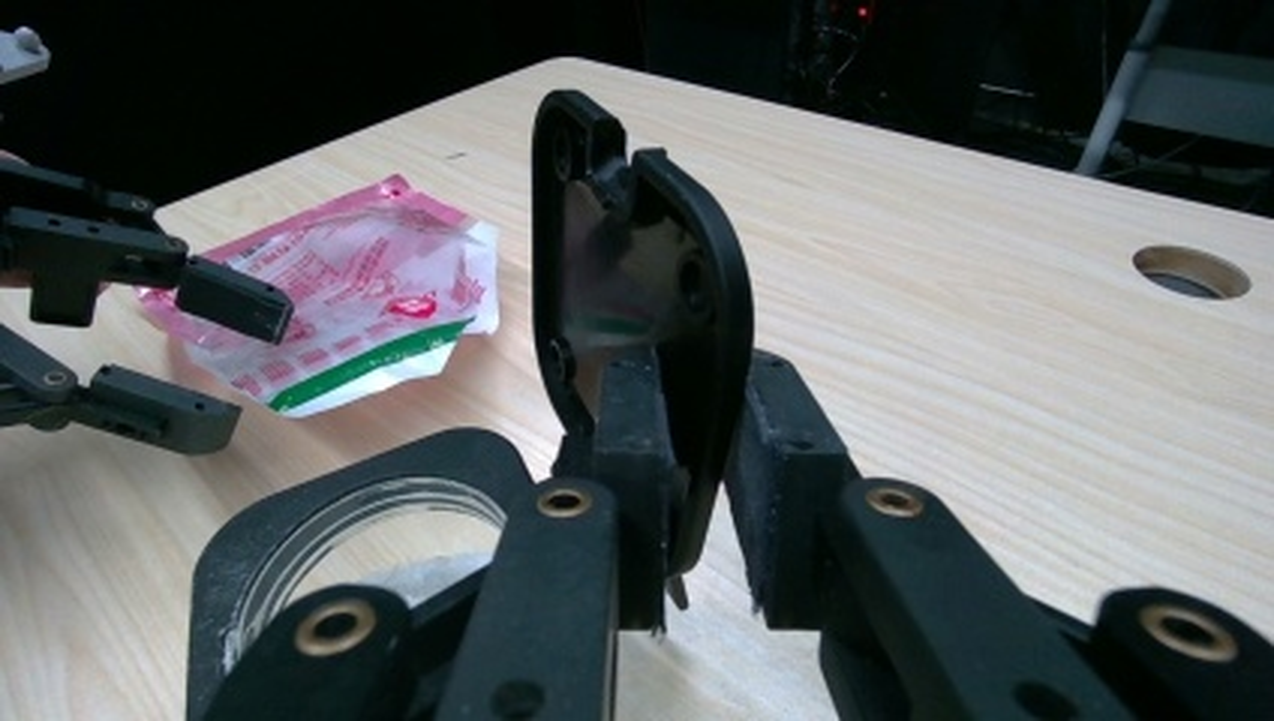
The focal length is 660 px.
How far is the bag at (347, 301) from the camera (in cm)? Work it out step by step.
Physical span ~ 13.7 cm
Endpoints: (197, 362), (498, 240)
Span in the image = sqrt((498 - 197)**2 + (362 - 240)**2) = 325 px
Distance from the camera = focal length * physical span / span in the image = 660 * 13.7 / 325 = 27.8 cm
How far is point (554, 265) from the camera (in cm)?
13.2
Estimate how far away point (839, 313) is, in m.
0.324
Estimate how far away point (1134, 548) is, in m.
0.220
